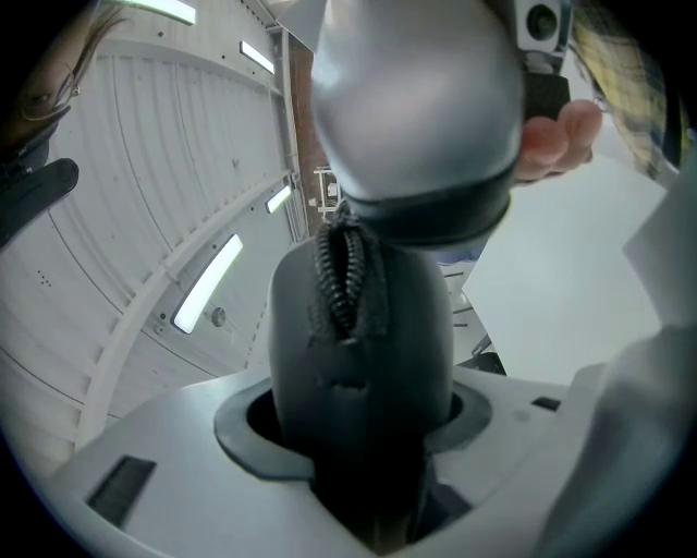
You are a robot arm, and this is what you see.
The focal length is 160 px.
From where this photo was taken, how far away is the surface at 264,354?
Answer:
Estimated at 2.61m.
